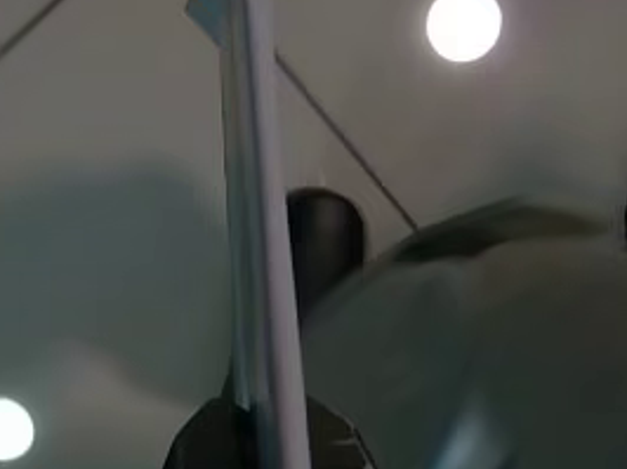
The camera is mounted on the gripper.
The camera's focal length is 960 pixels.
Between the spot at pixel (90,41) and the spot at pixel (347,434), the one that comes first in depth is the spot at pixel (347,434).
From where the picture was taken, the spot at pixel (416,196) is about 665 millimetres away.
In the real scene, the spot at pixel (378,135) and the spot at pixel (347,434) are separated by 576 millimetres, point to point.
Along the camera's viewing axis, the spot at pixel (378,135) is 656 millimetres out.
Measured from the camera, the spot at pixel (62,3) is 588 millimetres away.
